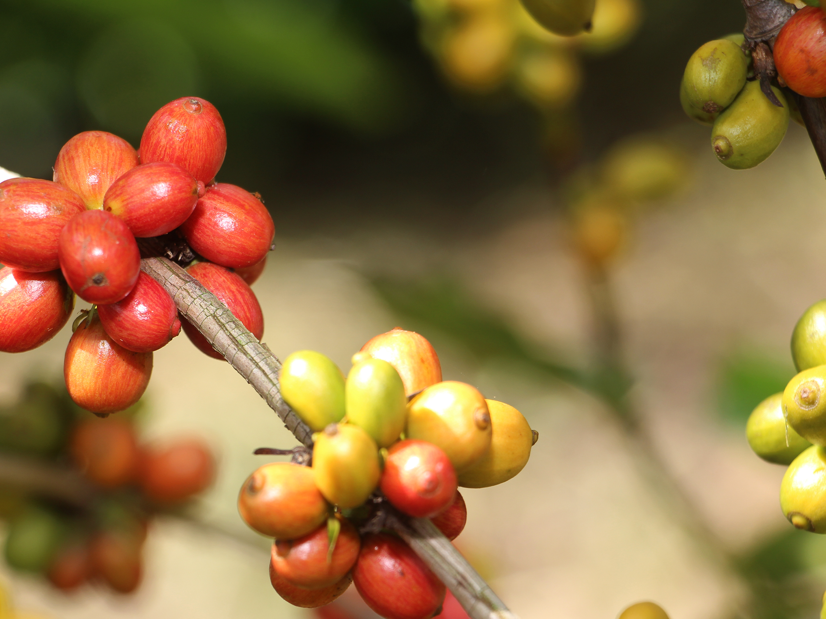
- The cluster of coffee cherry at pixel 110,253 is how far from the camera?
Options: 16.2 cm | 25.1 cm | 10.4 cm
- 16.2 cm
- What's the minimum gripper opening that fits around the green coffee cherry at pixel 376,400?
- 0.8 cm
- Please compute the straight-line distance between the cluster of coffee cherry at pixel 110,253 and the green coffee cherry at pixel 376,400.
Options: 4.0 cm | 1.9 cm | 5.8 cm | 2.8 cm
- 4.0 cm
- How far off is the green coffee cherry at pixel 376,400 from whoever took this picture?
Options: 15.6 cm | 27.6 cm
- 15.6 cm
- Please tell me the depth of the coffee cherry with highlight at pixel 26,221 as seen from the camera.
Options: 10.0 cm | 16.7 cm
- 16.7 cm
